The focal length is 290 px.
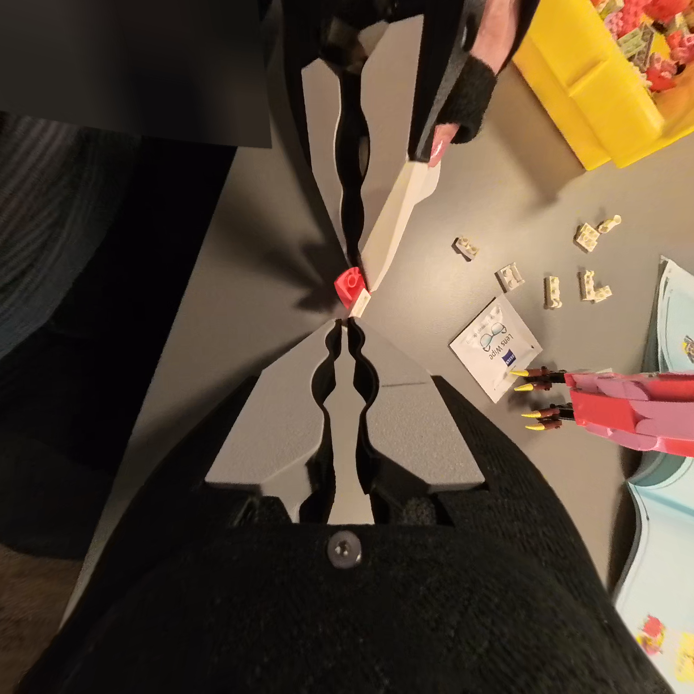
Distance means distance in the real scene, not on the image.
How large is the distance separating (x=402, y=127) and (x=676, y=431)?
0.547 feet

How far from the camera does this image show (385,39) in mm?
104

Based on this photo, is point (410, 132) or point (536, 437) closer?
point (410, 132)

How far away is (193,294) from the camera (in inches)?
5.74

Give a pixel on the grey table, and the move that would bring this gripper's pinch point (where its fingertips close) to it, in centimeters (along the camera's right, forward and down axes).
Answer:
(432,262), offset (5.5, 3.4, -4.0)

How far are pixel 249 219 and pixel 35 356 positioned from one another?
0.504 feet

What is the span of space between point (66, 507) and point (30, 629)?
2.786 ft

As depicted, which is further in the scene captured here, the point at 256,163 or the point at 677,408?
the point at 256,163

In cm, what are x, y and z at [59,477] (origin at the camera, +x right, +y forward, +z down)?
(-17.7, 17.9, 8.0)

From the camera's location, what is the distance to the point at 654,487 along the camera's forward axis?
0.204m

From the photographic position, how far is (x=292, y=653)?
0.040 metres

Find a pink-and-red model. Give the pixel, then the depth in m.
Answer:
(638, 409), 0.132 m

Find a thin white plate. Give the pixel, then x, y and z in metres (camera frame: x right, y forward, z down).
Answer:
[361,302], at (0.008, 0.158, -0.024)

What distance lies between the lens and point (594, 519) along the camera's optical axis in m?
0.205

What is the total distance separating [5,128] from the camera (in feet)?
0.391

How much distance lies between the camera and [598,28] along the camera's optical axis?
174 millimetres

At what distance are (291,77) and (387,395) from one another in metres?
0.157

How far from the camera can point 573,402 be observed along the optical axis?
16.6 cm

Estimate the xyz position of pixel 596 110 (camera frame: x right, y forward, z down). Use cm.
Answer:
(16.6, 19.4, -15.8)
